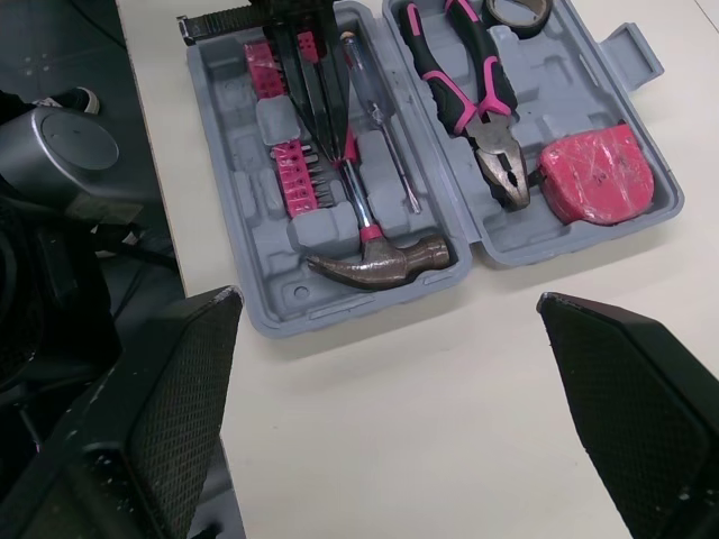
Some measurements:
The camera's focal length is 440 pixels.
Prompt: I want to know how far pixel 563,111 is from the camera.
Response: 26.5 cm

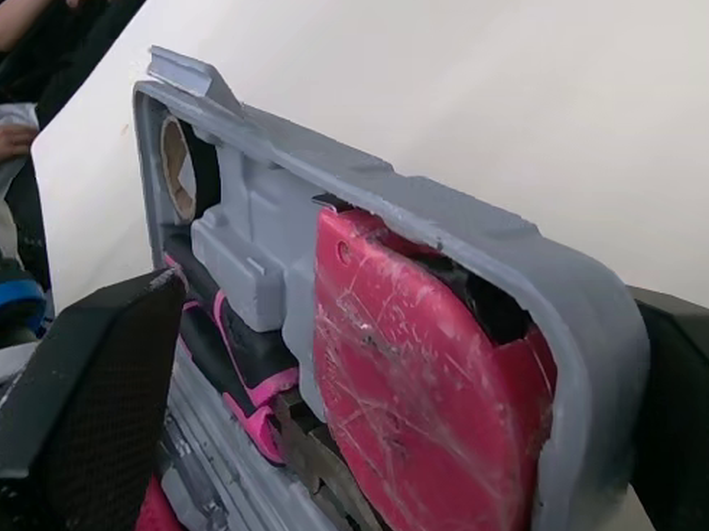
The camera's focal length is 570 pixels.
Prompt: I want to know how far pixel 136,449 is from the camera.
Response: 7.5 cm

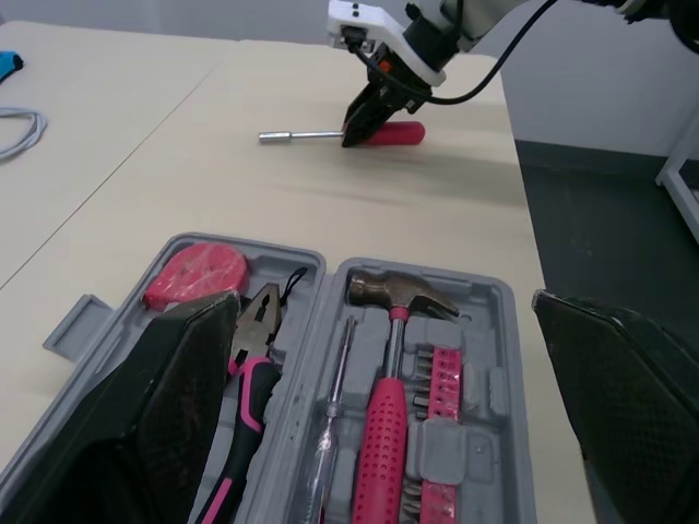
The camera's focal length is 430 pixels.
Prompt: I want to know how far pixel 377,278 is from the camera.
Response: 29.5 cm

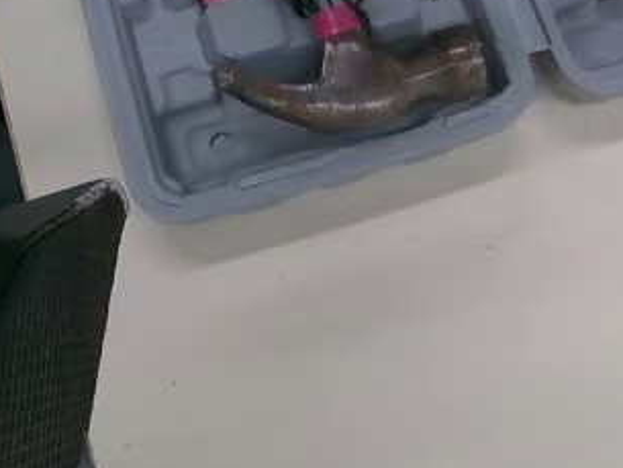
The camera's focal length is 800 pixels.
Prompt: I want to know how far pixel 566,391 is from the camera.
Response: 22.6 cm

